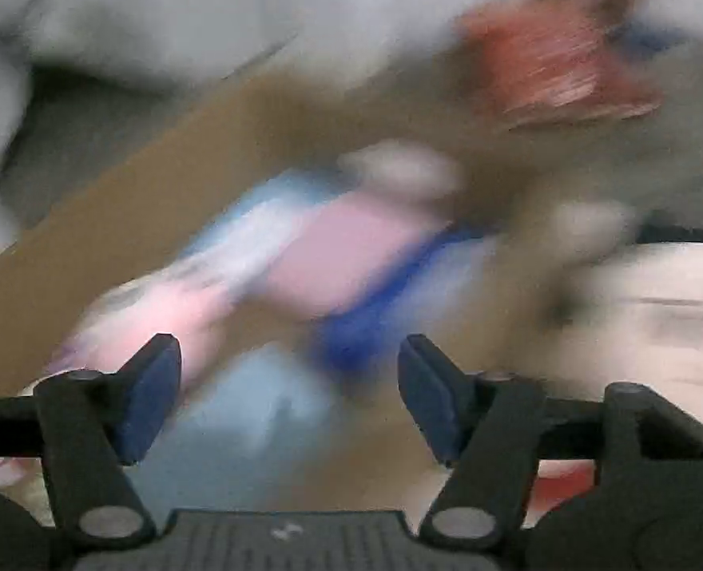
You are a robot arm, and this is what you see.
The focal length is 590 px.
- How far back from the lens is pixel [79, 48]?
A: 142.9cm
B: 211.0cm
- A
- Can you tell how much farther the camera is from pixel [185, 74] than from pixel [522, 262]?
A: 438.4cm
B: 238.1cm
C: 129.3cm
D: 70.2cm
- C
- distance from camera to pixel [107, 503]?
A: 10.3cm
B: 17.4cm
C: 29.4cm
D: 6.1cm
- D
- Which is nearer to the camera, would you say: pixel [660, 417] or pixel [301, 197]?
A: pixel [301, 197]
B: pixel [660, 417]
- B
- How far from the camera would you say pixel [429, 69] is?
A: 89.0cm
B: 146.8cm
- B
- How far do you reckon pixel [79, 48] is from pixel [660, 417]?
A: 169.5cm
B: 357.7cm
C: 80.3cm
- A
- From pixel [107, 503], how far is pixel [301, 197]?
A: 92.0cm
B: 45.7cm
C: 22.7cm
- B
